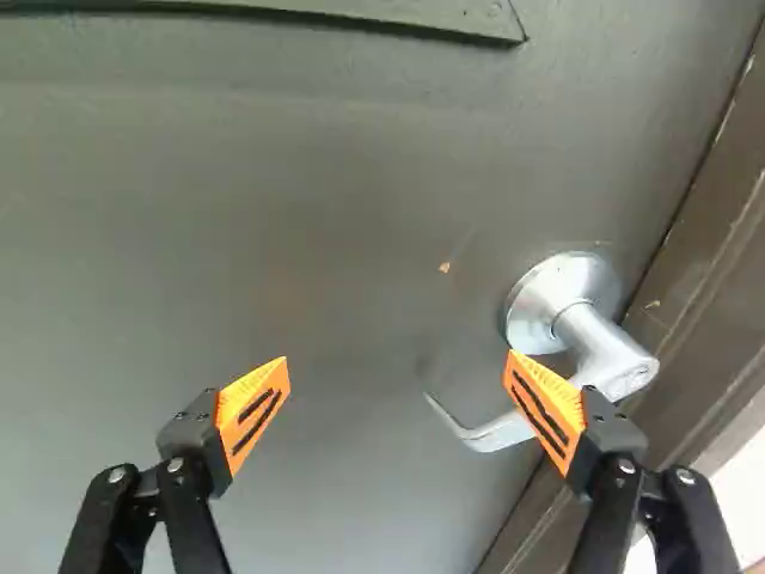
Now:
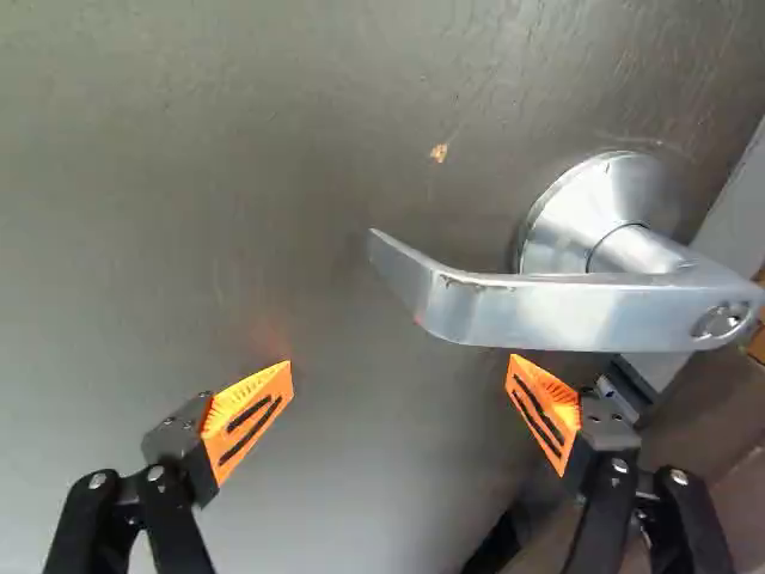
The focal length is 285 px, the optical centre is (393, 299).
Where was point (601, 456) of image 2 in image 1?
on the gripper
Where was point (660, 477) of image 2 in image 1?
on the gripper
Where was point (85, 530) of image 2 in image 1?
on the gripper
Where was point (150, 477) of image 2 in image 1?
on the gripper
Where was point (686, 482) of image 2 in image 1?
on the gripper
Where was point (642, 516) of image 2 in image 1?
on the gripper
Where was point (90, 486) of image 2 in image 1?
on the gripper
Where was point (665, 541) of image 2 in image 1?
on the gripper
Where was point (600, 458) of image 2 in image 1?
on the gripper
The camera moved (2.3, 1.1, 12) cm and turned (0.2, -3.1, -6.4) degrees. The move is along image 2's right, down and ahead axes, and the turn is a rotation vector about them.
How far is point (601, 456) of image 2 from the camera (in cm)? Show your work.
In image 1: it moves with the camera, so can't triangulate
Estimated depth: about 10.8 cm
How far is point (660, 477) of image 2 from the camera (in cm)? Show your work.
In image 1: it moves with the camera, so can't triangulate
Estimated depth: about 10.3 cm
